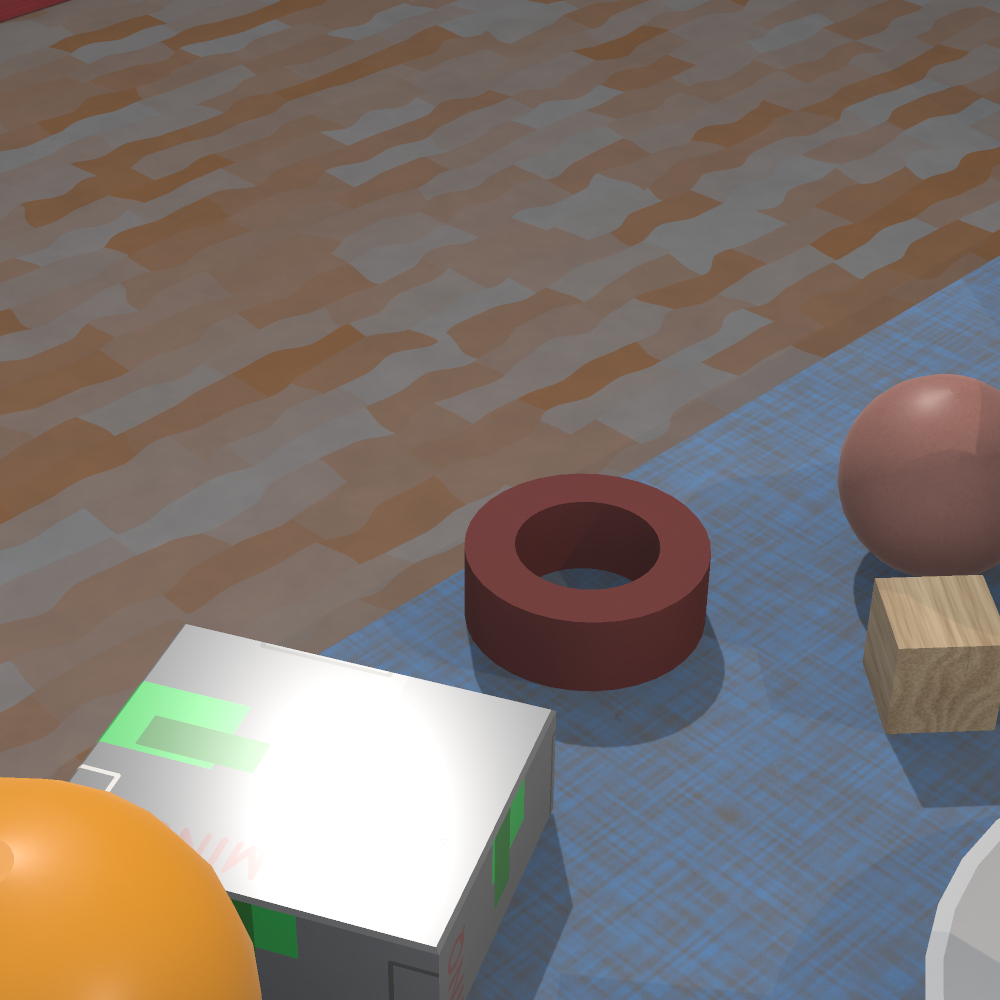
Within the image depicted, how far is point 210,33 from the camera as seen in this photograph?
2.733 m

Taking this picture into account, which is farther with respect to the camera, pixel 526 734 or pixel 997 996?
pixel 526 734

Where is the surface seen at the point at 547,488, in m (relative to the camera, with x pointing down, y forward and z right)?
(-0.003, 0.471, 0.011)

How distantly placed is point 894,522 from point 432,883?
0.148 m

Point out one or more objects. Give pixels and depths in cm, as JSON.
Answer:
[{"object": "box", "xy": [338, 808], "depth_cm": 37.5}, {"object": "cube", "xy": [934, 654], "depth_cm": 42.1}]

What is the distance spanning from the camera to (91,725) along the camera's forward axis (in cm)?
163.5

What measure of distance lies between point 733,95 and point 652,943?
229.9cm

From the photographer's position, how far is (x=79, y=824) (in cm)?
31.1

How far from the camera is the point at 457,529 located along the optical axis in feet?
6.067

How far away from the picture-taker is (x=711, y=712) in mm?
438

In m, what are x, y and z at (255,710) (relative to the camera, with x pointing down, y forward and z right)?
(0.040, 0.396, -0.047)

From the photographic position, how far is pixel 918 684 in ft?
1.396

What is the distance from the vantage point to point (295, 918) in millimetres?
355

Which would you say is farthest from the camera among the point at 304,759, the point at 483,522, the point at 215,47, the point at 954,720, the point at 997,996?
the point at 215,47

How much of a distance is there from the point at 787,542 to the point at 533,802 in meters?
0.120

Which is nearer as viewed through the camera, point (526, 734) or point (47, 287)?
point (526, 734)

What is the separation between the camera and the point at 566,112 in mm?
2548

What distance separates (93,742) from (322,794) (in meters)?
1.281
